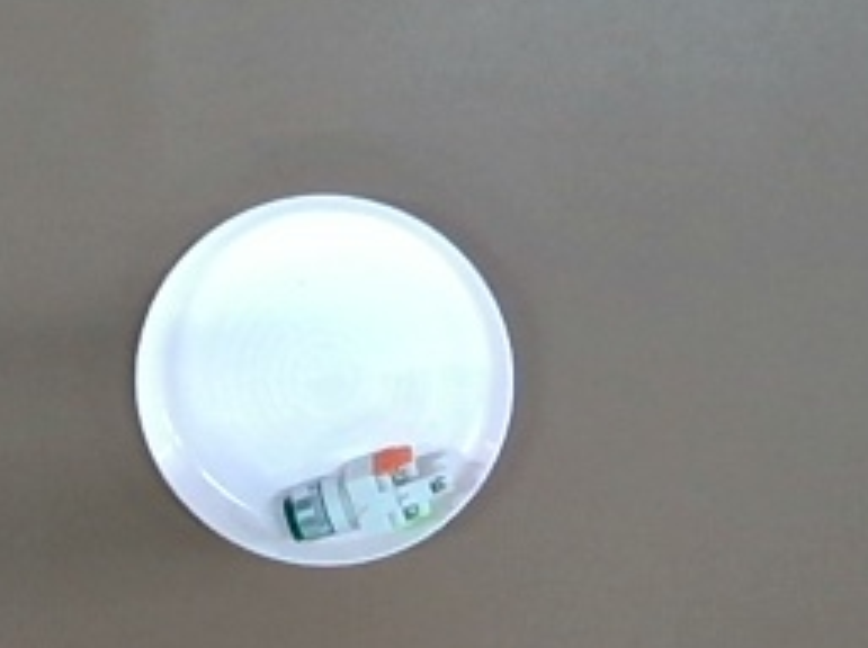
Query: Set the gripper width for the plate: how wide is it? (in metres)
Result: For the plate, the width is 0.186 m.
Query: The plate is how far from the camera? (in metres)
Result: The distance between the lens and the plate is 0.652 m.
